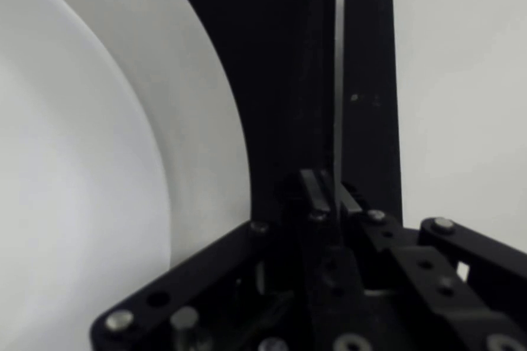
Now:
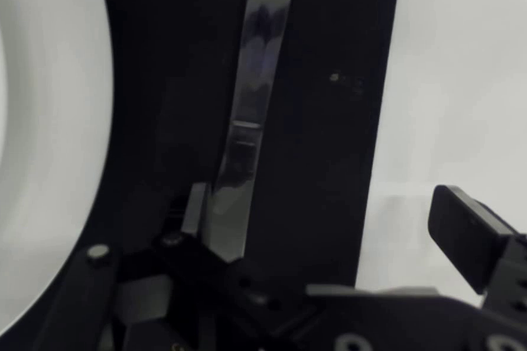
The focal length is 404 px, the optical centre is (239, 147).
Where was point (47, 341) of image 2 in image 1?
on the gripper
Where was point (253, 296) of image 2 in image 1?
on the gripper
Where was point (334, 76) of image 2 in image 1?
[354, 96]
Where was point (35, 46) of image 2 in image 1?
[96, 142]
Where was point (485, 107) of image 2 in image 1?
[485, 90]
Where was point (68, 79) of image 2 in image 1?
[132, 163]
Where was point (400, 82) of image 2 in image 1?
[410, 87]
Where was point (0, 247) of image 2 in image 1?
hidden
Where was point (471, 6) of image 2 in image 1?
[457, 8]
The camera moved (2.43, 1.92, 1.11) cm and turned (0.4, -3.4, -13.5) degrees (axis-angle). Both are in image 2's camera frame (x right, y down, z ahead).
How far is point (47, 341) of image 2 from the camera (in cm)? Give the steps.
Same point in image 1: it moves with the camera, so can't triangulate
Depth by eye ≈ 7.8 cm
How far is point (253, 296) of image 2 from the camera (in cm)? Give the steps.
Same point in image 1: it moves with the camera, so can't triangulate
Depth by eye ≈ 8.7 cm
